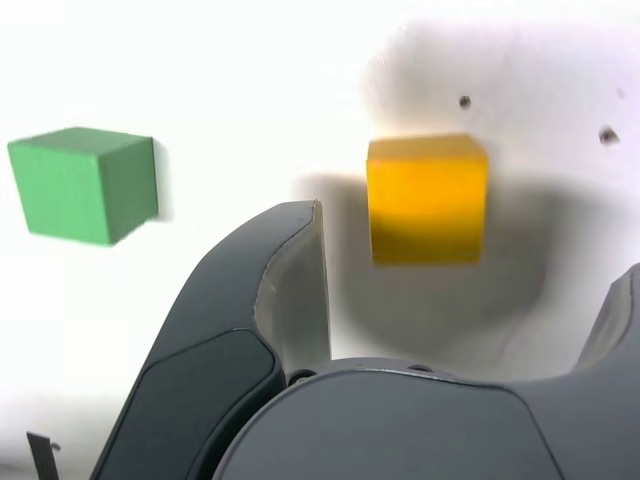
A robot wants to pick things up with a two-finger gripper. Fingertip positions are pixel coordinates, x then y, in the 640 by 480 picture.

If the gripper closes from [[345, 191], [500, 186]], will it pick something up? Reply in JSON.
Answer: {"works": true}

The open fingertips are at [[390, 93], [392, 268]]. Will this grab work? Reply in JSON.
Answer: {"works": true}

